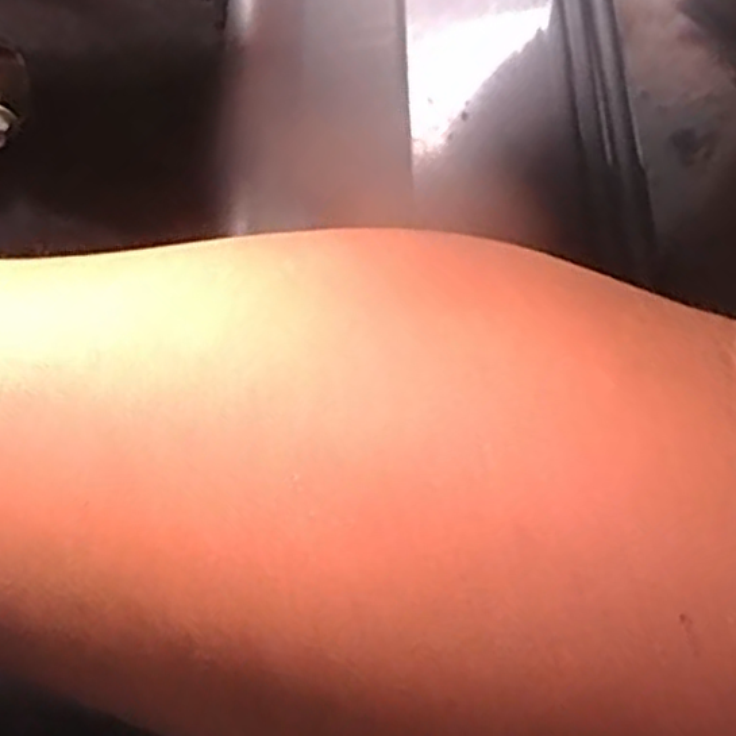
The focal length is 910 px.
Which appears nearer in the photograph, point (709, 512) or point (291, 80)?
point (709, 512)

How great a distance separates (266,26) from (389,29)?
0.123ft

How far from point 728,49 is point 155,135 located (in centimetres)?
58.5

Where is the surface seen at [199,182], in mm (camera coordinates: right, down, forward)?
(-58, -64, 311)

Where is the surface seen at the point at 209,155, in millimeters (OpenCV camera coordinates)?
(-54, -73, 309)

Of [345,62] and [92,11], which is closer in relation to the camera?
[345,62]

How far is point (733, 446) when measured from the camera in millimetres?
129

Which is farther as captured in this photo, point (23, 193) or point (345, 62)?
point (23, 193)

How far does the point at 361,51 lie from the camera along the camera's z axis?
272 mm

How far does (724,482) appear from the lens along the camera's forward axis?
125 mm

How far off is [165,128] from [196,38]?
32 millimetres

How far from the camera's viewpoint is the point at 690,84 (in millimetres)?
734

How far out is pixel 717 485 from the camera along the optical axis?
0.409 ft

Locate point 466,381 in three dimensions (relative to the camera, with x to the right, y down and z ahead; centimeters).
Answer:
(1.5, 0.2, 13.9)

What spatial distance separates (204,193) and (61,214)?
5.3cm

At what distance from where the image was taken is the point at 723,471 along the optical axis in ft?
0.41

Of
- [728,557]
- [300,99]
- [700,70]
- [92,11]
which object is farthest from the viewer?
[700,70]

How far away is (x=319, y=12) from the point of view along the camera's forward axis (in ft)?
0.90

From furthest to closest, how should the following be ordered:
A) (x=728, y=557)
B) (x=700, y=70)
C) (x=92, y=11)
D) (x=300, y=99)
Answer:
(x=700, y=70)
(x=92, y=11)
(x=300, y=99)
(x=728, y=557)

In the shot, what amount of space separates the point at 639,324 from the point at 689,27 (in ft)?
2.29

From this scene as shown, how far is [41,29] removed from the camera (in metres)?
0.30

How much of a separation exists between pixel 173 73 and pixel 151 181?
1.46 inches

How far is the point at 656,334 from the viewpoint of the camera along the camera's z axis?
150mm
